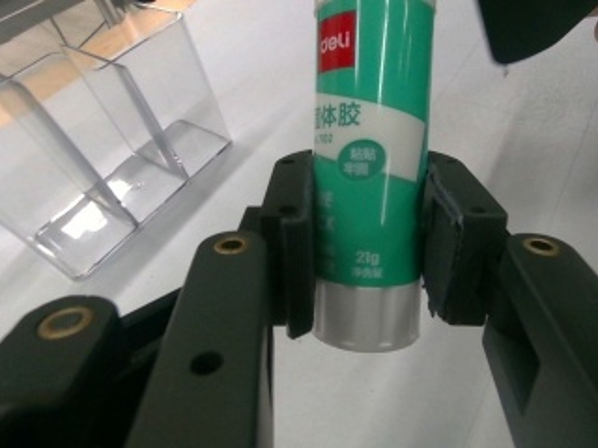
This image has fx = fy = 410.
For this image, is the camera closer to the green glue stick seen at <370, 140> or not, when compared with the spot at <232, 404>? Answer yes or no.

No.

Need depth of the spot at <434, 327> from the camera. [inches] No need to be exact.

7

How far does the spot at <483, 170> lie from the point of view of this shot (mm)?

224

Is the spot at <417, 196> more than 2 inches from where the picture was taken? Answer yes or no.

Yes.

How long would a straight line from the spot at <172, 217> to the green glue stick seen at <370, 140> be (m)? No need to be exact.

0.18

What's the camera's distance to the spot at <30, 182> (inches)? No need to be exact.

7

